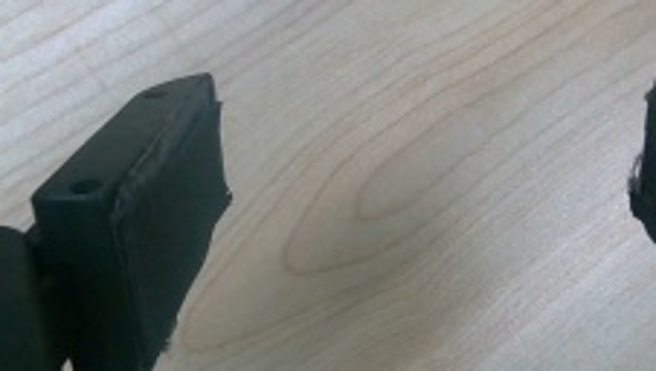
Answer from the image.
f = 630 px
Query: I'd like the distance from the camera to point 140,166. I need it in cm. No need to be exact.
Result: 8 cm
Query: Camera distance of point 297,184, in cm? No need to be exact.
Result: 16 cm
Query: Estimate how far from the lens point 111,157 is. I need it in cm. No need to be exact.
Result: 8 cm
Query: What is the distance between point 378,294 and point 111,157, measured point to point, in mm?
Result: 89 mm
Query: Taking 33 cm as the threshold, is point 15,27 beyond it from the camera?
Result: No
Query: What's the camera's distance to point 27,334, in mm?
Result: 64 mm
